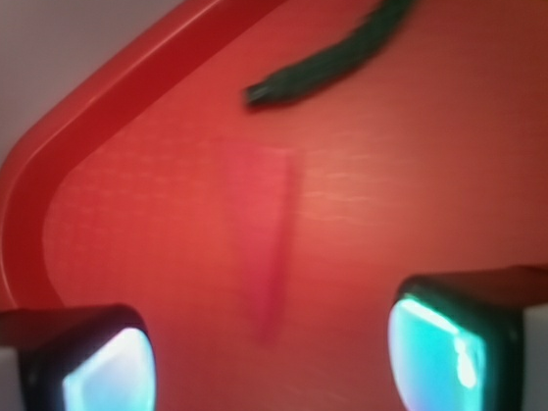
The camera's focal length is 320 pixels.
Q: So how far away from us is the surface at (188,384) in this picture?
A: 124 millimeters.
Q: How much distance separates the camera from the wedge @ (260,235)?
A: 126 millimeters.
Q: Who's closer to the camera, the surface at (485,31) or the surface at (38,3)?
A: The surface at (38,3).
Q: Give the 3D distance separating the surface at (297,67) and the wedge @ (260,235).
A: 67 millimeters.
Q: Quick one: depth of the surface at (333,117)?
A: 128 millimeters.
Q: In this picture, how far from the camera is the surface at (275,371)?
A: 120 millimeters.
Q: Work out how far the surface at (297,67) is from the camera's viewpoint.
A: 124 millimeters.
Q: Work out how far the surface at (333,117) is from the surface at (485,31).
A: 73 millimeters.
